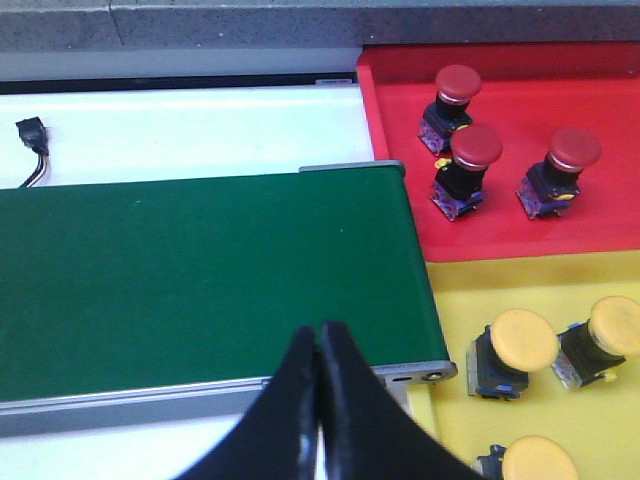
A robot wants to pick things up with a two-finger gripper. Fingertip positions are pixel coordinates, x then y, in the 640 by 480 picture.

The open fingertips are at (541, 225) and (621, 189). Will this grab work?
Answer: No

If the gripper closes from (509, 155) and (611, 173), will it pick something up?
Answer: Yes

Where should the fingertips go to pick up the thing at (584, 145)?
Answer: [[526, 153], [596, 188]]

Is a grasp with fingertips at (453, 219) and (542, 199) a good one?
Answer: No

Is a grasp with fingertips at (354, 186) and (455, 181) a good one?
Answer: No

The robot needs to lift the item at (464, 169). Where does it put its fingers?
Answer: [[431, 155], [504, 180]]

